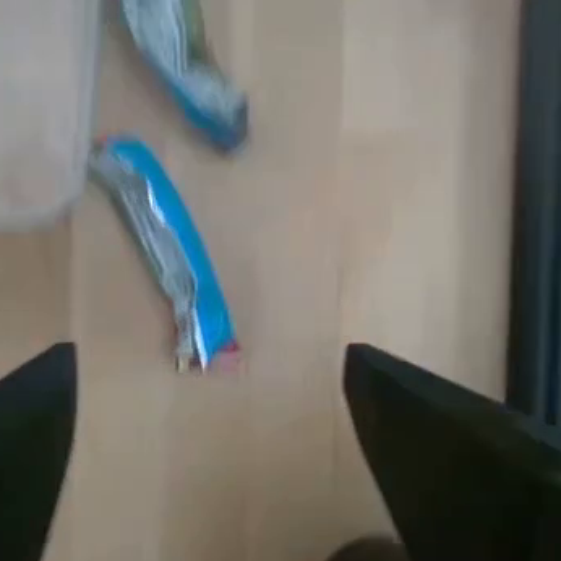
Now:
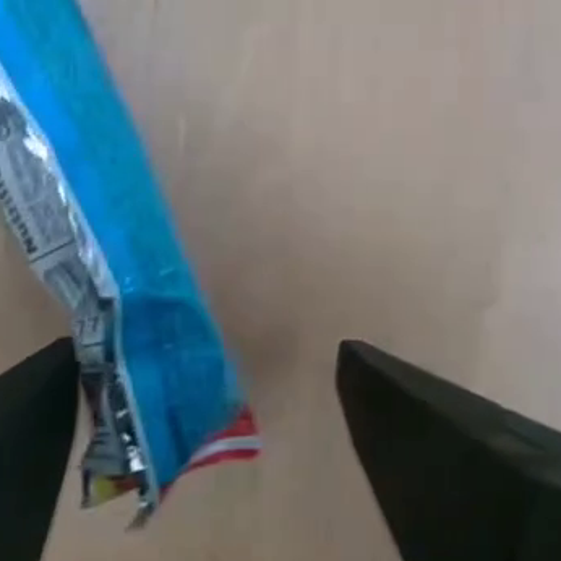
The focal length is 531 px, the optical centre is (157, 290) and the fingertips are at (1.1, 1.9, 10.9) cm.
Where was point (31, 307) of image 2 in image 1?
[152, 309]
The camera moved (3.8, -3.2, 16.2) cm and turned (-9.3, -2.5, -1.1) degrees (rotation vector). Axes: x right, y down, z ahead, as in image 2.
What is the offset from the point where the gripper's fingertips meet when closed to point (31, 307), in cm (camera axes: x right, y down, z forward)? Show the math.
Match in image 1: (152, 309)
Lens distortion: small
With the camera's turn undone = (152, 309) rotated by (9.3, 2.5, 1.1) degrees = (176, 223)
Parallax in x = 176 - 31 = 145 px
Pixels from centre = 176 - 157 = 19 px
Depth = (focal length * move right - pixels from centre * move ahead) / parallax = (531 * 3.8 - 19 * 16.2) / 145 = (2017.8 - 307.8) / 145 = 1710 / 145 = 11.8 cm
Right of the camera = (x - centre x) * depth / focal length = (31 - 157) * 11.8 / 531 = -2.8 cm
Down from the camera = (y - centre y) * depth / focal length = (307 - 290) * 11.8 / 531 = 0.4 cm
From the fingertips = (right, down, depth) - fingertips = (-2.8, 0.4, 11.8) - (1.1, 1.9, 10.9) = (-3.9, -1.5, 0.9) cm
Between the fingers? maybe
